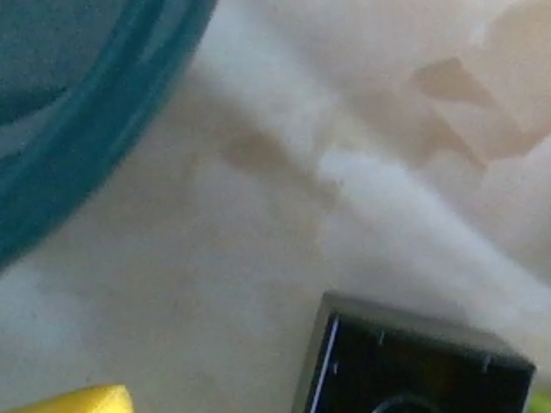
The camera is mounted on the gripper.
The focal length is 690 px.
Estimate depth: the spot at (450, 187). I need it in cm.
12.1 centimetres
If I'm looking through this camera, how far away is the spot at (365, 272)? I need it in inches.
4.8 inches
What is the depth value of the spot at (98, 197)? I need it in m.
0.122 metres
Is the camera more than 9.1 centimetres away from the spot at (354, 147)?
yes
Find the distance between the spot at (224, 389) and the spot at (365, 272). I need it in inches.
1.3 inches
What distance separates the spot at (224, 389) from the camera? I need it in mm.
124 millimetres
